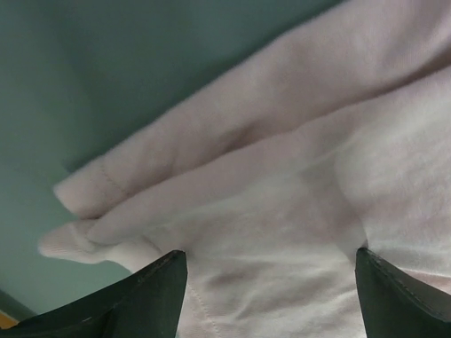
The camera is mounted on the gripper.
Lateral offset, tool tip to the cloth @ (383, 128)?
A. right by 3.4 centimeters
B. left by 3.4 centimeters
A. right by 3.4 centimeters

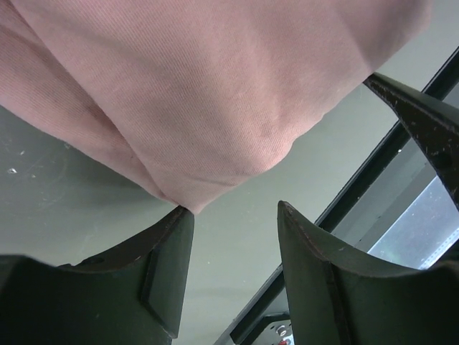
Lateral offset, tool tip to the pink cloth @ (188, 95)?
Left by 1.7 centimeters

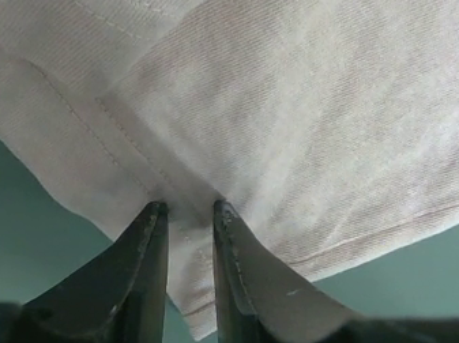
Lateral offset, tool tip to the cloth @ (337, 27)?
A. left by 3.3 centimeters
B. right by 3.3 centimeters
B. right by 3.3 centimeters

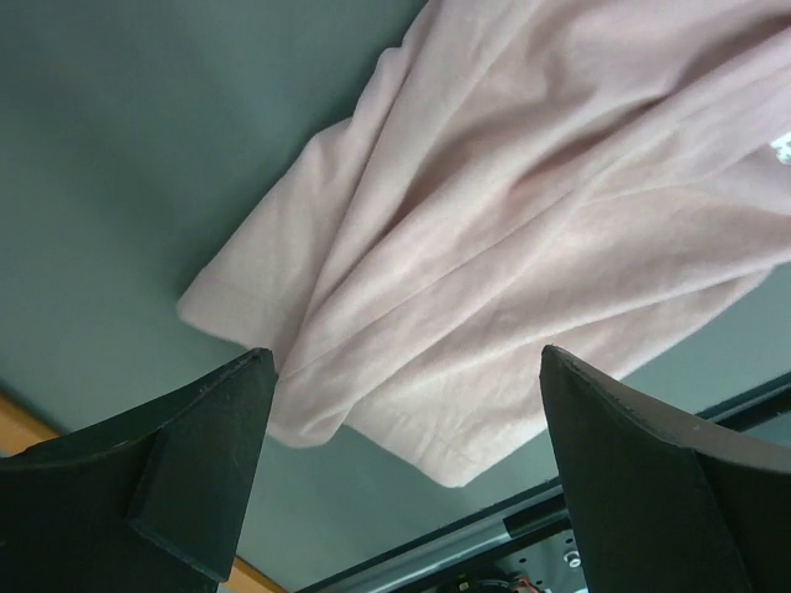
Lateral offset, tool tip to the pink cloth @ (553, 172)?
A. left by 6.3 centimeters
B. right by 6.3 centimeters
B. right by 6.3 centimeters

